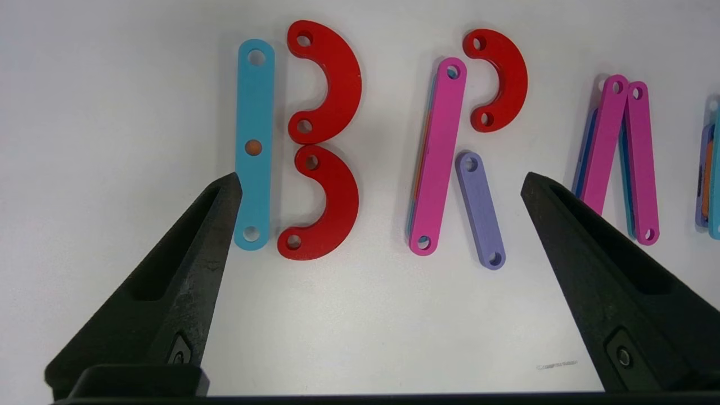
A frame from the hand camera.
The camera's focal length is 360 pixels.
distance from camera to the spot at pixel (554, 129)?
The distance from the camera to the spot at pixel (554, 129) is 10.7 inches.
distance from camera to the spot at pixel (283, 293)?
The distance from the camera to the spot at pixel (283, 293) is 9.1 inches.
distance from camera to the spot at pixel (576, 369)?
The distance from the camera to the spot at pixel (576, 369) is 11.7 inches.
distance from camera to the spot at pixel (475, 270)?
The distance from the camera to the spot at pixel (475, 270) is 10.4 inches.
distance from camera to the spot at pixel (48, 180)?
The distance from the camera to the spot at pixel (48, 180) is 7.7 inches.
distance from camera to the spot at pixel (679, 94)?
The distance from the camera to the spot at pixel (679, 94) is 11.7 inches.
